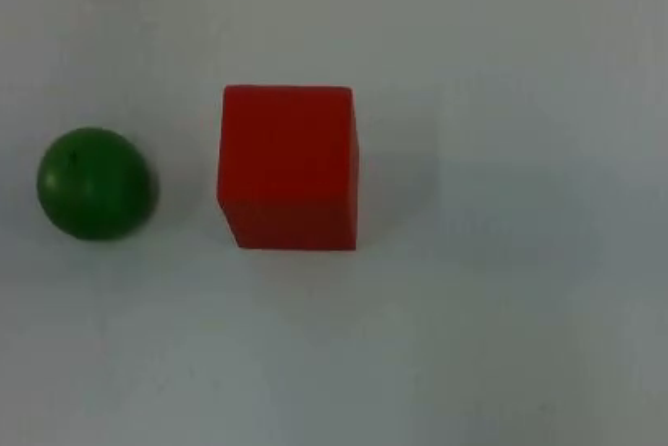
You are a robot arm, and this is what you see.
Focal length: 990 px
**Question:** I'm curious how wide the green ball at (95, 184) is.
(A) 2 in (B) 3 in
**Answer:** A

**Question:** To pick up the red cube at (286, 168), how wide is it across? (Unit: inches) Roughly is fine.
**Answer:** 2 in

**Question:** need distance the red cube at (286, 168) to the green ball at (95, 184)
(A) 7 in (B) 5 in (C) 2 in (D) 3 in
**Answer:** D

